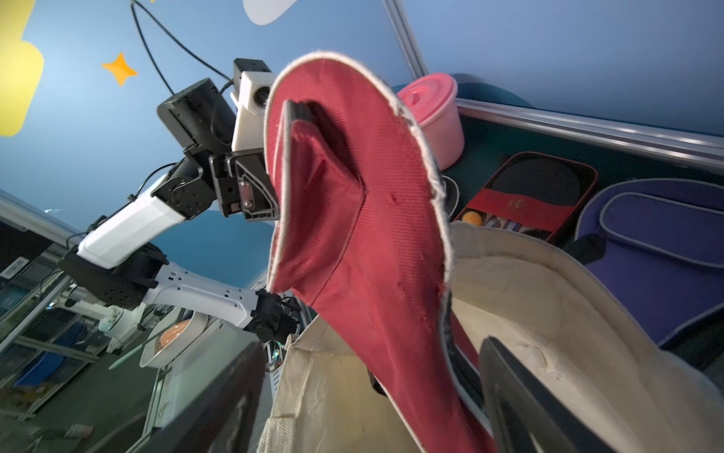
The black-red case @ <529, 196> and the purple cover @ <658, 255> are 19.5 cm apart.
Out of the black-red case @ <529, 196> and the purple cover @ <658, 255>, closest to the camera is the purple cover.
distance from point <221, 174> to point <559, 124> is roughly 63.5 cm
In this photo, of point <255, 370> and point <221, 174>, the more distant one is point <221, 174>.
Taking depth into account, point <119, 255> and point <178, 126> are 23.1 cm apart.
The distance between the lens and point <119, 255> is 38.8 cm.
